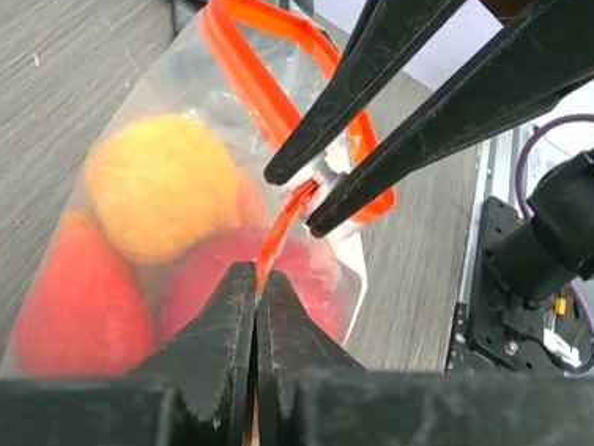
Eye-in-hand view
Is point (391, 182) less than 0.06 metres away from where the picture was taken? Reply YES or NO. Answer: NO
Is point (334, 126) located more distant from the camera compared to point (427, 344)? Reply YES or NO. Answer: NO
Point (3, 412) is how far from the camera? Answer: roughly 0.033 metres
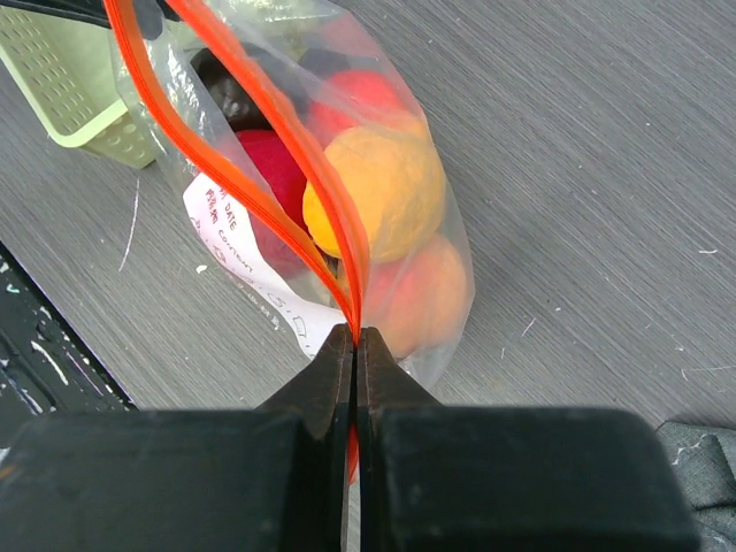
Is point (630, 247) less than 0.5 metres away from where the picture was taken? Reply YES or NO. Answer: YES
Is point (644, 150) located more distant from the camera compared to point (47, 253)? Reply YES or NO. Answer: NO
Point (112, 426) is how far from the camera? Answer: roughly 0.034 metres
